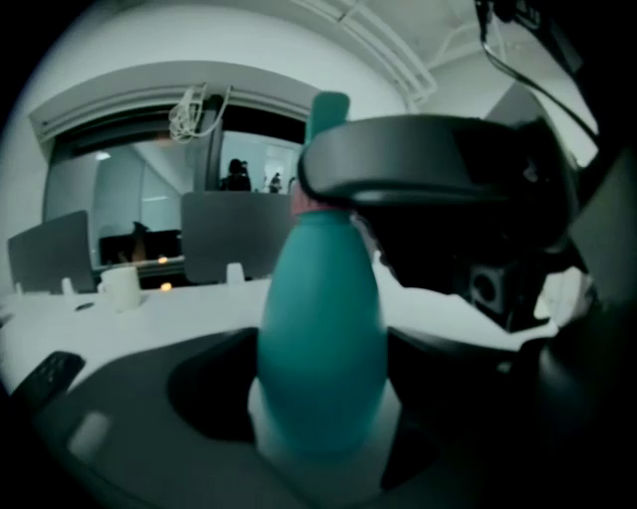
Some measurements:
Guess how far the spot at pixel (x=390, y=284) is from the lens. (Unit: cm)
It's about 35.7 cm away.

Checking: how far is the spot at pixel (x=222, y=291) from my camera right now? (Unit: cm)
Roughly 31.6 cm from the viewpoint.

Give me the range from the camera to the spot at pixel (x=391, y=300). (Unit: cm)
Approximately 26.7 cm.

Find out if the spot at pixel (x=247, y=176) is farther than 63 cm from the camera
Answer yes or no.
Yes

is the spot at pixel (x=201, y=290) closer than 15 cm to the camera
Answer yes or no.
No

